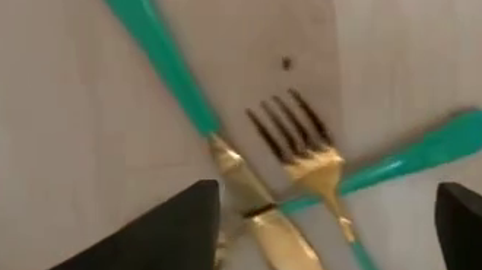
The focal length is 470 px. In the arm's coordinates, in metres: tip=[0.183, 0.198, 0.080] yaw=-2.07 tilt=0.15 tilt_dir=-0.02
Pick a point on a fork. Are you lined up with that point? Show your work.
Fork: at (310, 158)
Spot straight below the gripper: (326, 114)
Error right in the image ≈ -0.006 m
Error up in the image ≈ -0.018 m
Image right, in the arm's axes = (cos(yaw), sin(yaw)) = (cos(-2.07), sin(-2.07)) = (-0.479, -0.878)
Image up, in the arm's axes = (-sin(yaw), cos(yaw)) = (0.878, -0.479)
Move = error right · image right + error up · image up = -0.006 · (-0.479, -0.878) + (-0.018) · (0.878, -0.479) = (-0.013, 0.014) m
New position = tip + move = (0.183, 0.198) + (-0.013, 0.014) = (0.170, 0.212) m
Length of the move = √((-0.013)² + 0.014²) = 0.019 m
Lined up (within 0.02 m)? 0.019 < 0.02, so yes
